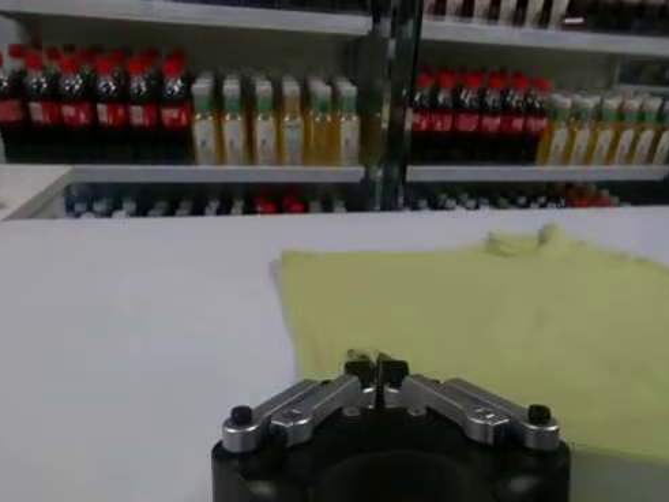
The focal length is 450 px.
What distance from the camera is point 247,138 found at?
114.2 cm

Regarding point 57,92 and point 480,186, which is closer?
point 57,92

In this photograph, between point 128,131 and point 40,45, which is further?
point 40,45

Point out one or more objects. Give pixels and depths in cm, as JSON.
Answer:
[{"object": "shirt", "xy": [525, 328], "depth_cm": 45.3}]

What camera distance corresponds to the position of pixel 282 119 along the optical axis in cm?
113.8

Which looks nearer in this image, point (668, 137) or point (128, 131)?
point (128, 131)

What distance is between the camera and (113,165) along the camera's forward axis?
1090 mm

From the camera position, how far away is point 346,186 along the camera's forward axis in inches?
53.80

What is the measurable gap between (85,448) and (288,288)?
0.24 m

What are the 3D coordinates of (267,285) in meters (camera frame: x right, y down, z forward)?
(-0.074, 0.039, 0.505)

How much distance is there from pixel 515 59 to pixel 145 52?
1144mm

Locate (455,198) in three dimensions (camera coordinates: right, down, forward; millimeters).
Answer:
(396, -170, 1455)

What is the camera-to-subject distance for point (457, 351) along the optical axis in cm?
41.4

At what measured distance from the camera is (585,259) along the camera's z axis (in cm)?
59.8

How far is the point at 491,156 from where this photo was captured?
1.28 metres

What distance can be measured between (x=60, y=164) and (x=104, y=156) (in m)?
0.10

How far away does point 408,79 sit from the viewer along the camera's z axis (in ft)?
3.37

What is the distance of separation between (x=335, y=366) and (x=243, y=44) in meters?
1.19
